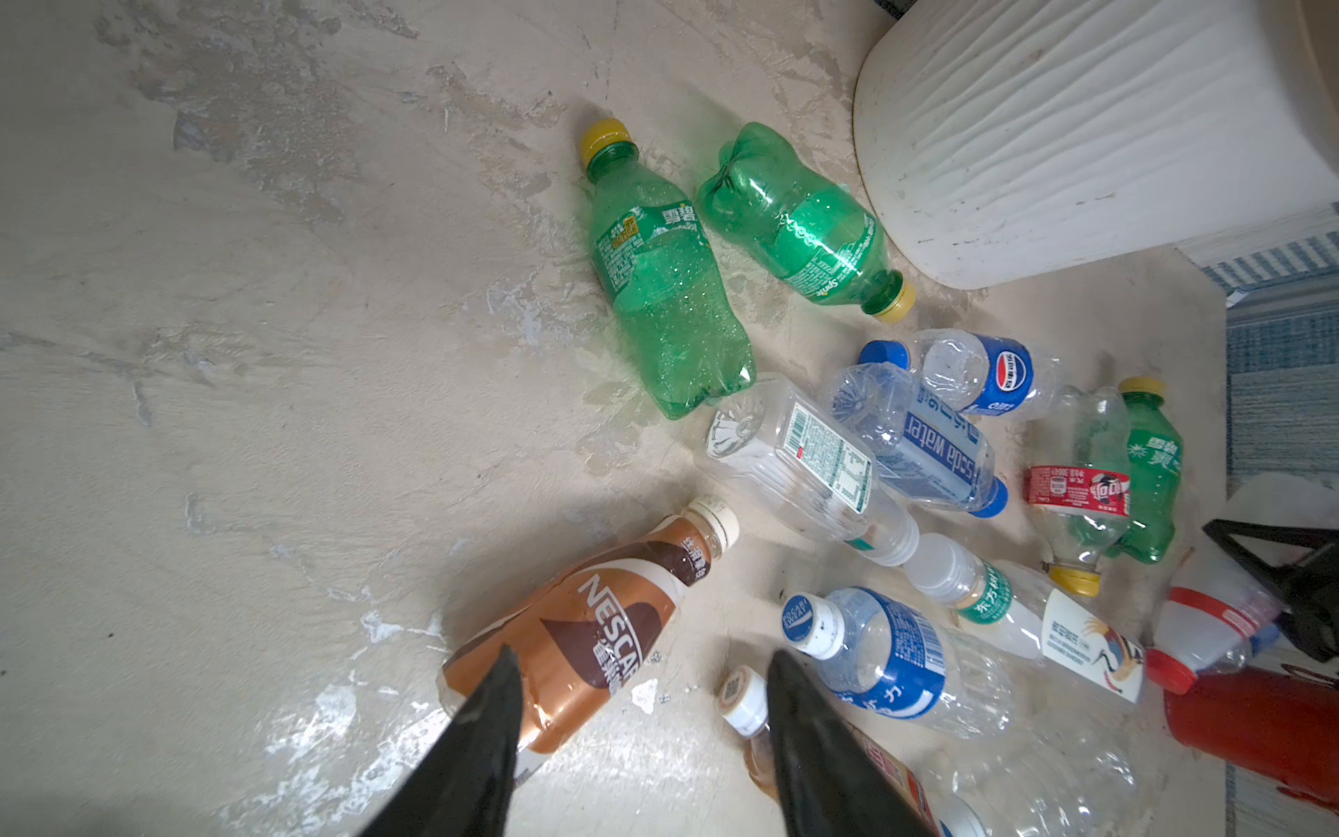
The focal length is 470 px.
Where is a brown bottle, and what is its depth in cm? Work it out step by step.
Position in the image: (583, 632)
Edges: (558, 578), (640, 664)
Size in pixels = √((640 - 558)² + (664 - 578)²) = 119 px
Actual size ≈ 5.3 cm
Depth = focal length · actual size / size in pixels = 470 · 5.3 / 119 = 20.9 cm
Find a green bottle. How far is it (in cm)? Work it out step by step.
Position in the image: (653, 254)
Edges: (597, 123), (711, 397)
Size in pixels = √((711 - 597)² + (397 - 123)²) = 297 px
Actual size ≈ 15.8 cm
Depth = focal length · actual size / size in pixels = 470 · 15.8 / 297 = 25.0 cm
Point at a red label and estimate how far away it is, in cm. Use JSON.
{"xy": [1071, 489], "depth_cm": 38.0}
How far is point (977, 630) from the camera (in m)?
0.338
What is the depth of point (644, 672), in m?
0.270
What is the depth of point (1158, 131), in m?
0.243
